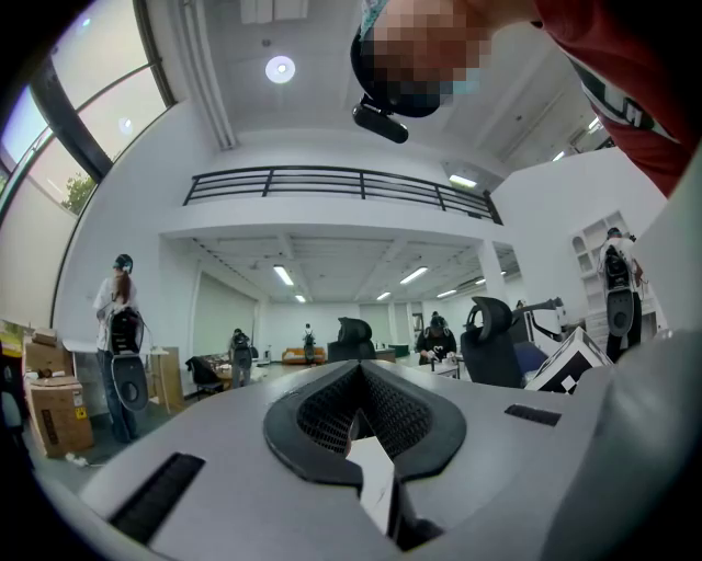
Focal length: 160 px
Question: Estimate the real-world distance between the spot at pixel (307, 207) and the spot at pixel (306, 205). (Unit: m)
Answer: 0.04

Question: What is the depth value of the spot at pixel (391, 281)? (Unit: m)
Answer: 5.16

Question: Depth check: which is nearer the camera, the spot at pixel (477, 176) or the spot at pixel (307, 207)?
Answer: spot at pixel (307, 207)

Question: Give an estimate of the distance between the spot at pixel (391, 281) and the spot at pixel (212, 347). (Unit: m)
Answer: 5.08

